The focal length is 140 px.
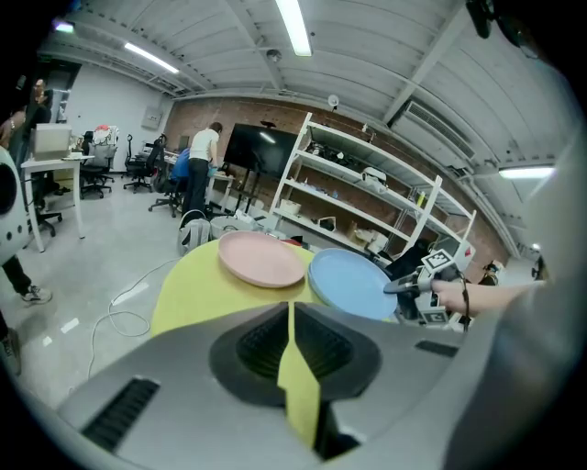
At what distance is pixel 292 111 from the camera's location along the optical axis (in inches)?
81.34

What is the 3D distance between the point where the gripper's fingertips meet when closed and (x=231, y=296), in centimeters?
19.0

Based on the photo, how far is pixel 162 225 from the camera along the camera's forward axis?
1429 mm

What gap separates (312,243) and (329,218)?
2.561 feet

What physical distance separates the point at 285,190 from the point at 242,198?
2.822ft

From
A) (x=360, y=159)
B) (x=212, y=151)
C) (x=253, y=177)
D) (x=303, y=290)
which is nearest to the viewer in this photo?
(x=303, y=290)

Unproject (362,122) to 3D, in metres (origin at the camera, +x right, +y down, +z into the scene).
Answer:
(1.225, -1.928, 1.827)

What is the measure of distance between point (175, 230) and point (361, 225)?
280.6cm

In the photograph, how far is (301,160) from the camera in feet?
6.73

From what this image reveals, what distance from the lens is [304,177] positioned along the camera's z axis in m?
2.30

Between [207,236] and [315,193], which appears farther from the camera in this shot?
[315,193]

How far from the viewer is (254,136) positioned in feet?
6.21

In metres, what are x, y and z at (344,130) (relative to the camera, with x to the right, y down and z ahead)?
(0.912, -1.789, 1.960)

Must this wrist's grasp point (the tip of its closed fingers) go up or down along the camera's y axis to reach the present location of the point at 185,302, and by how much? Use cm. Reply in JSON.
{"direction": "down", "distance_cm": 5.9}

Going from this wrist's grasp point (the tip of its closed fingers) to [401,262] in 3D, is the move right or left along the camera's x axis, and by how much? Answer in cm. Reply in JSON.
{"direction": "right", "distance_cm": 130.6}

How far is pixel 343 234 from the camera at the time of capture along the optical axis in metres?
2.04

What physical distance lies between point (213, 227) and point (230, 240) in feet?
3.43

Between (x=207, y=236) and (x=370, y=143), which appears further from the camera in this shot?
(x=370, y=143)

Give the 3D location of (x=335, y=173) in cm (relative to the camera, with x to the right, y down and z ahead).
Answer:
(69.2, -96.0, 201.7)

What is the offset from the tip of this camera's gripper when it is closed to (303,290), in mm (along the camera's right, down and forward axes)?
(23, 90, 232)

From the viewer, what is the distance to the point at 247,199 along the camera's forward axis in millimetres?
2533

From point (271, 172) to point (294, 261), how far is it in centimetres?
190.8

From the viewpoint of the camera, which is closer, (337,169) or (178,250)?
(178,250)

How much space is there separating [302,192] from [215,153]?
1.49 meters

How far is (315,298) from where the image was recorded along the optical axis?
1.073ft

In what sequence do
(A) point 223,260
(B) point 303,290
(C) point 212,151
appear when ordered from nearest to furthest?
(A) point 223,260, (B) point 303,290, (C) point 212,151

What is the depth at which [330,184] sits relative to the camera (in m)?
2.24
